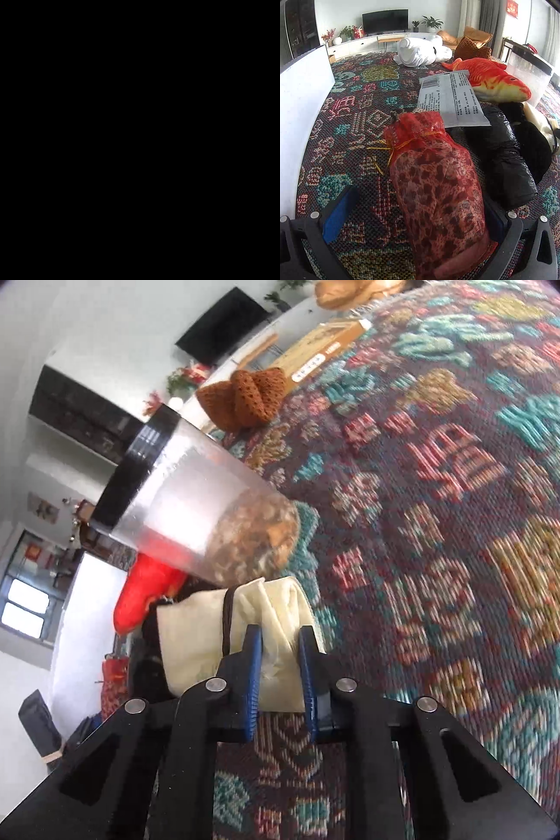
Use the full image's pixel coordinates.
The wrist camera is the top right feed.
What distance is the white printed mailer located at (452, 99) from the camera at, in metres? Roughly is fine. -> 0.15 metres
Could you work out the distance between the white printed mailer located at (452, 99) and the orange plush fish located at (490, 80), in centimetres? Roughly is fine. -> 7 centimetres
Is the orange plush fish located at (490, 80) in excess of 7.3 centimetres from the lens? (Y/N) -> Y
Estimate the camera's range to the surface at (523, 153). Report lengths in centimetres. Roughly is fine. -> 10 centimetres
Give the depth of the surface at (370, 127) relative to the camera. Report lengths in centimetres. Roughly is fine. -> 16 centimetres
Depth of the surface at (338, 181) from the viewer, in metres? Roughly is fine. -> 0.11 metres
